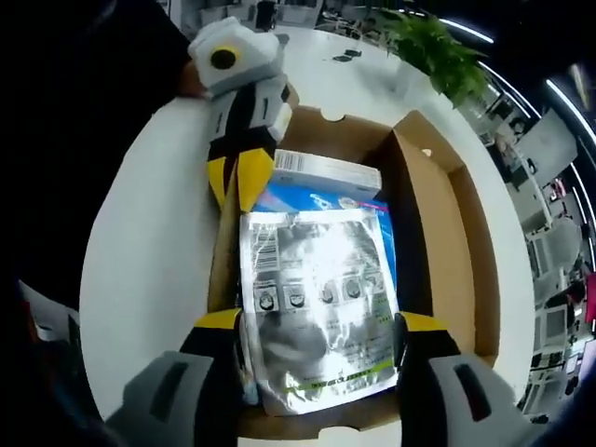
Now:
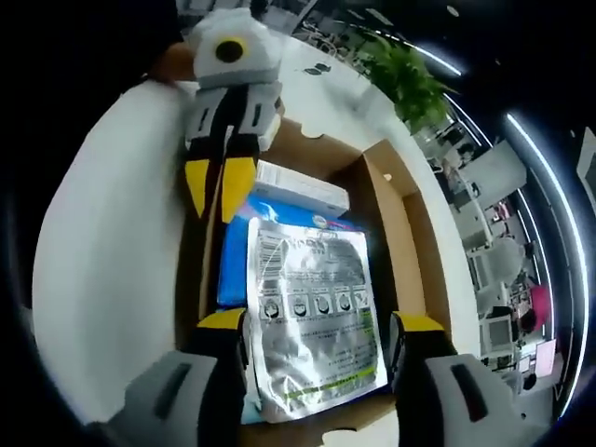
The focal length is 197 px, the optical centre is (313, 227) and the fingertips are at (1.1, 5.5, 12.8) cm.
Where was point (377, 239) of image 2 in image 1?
[414, 220]
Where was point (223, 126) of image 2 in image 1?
[235, 124]
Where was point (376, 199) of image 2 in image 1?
[409, 176]
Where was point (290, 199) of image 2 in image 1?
[316, 184]
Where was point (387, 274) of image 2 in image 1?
[423, 256]
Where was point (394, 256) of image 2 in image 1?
[432, 237]
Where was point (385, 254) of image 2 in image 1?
[420, 235]
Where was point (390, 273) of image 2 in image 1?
[425, 255]
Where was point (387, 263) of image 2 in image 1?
[422, 244]
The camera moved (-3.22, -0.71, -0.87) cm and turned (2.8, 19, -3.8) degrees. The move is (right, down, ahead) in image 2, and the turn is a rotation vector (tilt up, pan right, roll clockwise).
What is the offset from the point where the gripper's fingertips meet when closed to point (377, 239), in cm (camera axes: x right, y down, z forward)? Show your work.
In image 1: (414, 220)
Lens distortion: too large to triangulate
Depth by eye ≈ 18.7 cm
Right of the camera ≈ 6.3 cm
Down from the camera ≈ 1.3 cm
From the fingertips = (right, down, depth) - fingertips = (6.3, 1.3, 18.7) - (1.1, 5.5, 12.8) = (5.2, -4.2, 5.9) cm
Between the fingers? no
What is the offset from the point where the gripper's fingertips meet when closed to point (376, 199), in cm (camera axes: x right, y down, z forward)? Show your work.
In image 1: (409, 176)
Lens distortion: too large to triangulate
Depth by eye ≈ 20.1 cm
Right of the camera ≈ 6.7 cm
Down from the camera ≈ -2.9 cm
From the fingertips = (right, down, depth) - fingertips = (6.7, -2.9, 20.1) - (1.1, 5.5, 12.8) = (5.6, -8.4, 7.3) cm
Between the fingers? no
